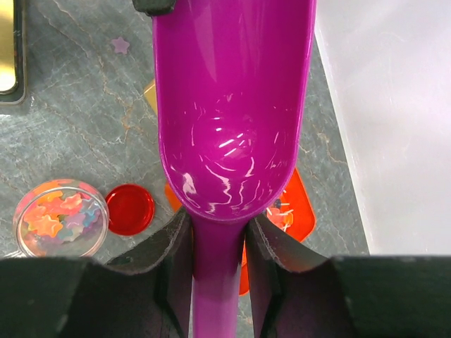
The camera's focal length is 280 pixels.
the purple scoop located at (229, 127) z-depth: 11.9 centimeters
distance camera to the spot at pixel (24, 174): 29.9 centimeters
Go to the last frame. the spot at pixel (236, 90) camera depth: 11.7 centimeters
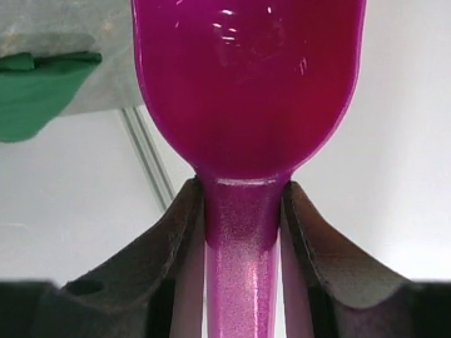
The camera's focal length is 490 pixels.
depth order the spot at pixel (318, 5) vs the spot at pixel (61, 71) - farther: The spot at pixel (61, 71)
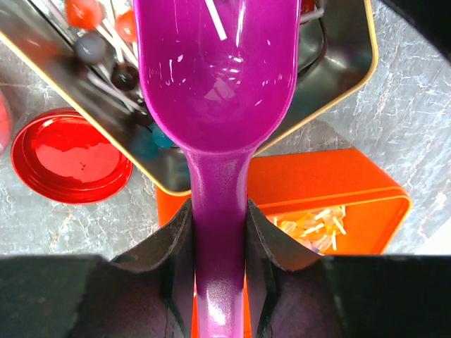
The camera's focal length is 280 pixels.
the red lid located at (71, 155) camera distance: 17.2 centimeters
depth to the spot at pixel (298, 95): 13.8 centimeters
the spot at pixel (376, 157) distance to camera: 25.1 centimeters
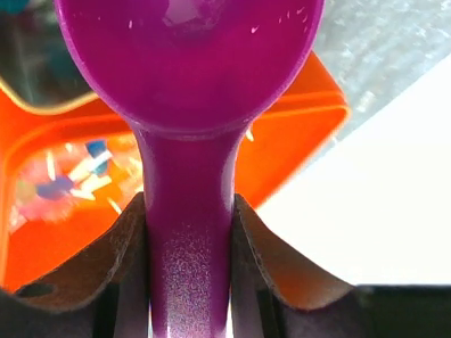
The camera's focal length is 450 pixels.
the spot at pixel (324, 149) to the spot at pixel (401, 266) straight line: 14.2 centimeters
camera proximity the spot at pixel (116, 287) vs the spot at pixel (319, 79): The spot at pixel (116, 287)
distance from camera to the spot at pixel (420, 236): 46.1 centimeters
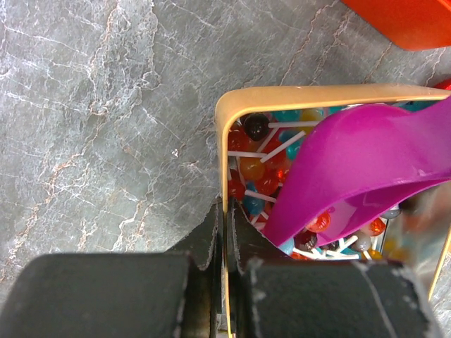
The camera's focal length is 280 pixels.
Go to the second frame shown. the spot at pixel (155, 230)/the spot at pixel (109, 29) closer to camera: The spot at pixel (155, 230)
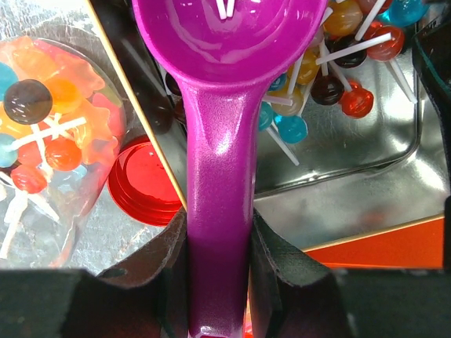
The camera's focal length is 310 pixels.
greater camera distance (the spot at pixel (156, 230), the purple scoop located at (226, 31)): The spot at pixel (156, 230)
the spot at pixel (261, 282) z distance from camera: 8.1 centimeters
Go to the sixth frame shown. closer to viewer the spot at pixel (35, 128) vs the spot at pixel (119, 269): The spot at pixel (119, 269)
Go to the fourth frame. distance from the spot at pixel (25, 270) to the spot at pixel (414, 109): 38.1 centimeters
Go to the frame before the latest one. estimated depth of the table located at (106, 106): 16.4 centimeters
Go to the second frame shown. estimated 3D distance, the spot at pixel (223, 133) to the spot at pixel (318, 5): 3.7 centimeters
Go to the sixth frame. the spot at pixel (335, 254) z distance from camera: 18.0 centimeters
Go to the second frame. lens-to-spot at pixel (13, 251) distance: 68.9 centimeters
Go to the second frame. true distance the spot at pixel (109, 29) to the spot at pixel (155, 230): 46.7 centimeters
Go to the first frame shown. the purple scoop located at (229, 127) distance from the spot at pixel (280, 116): 2.2 centimeters
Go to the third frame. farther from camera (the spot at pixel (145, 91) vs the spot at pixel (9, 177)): The spot at pixel (9, 177)
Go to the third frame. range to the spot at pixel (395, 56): 19.3 centimeters
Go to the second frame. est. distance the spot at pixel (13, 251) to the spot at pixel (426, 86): 62.2 centimeters
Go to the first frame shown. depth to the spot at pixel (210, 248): 12.4 centimeters
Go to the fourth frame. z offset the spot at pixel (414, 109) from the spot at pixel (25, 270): 18.0 centimeters
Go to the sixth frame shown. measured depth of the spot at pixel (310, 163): 18.7 centimeters
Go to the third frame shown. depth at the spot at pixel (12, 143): 14.8 centimeters
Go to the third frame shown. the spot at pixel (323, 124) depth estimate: 21.2 centimeters
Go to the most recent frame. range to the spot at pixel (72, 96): 12.2 centimeters
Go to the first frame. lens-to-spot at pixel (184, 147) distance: 12.0 centimeters
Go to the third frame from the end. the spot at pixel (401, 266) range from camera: 47.8 centimeters
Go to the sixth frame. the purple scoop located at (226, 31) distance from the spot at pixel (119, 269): 8.0 centimeters
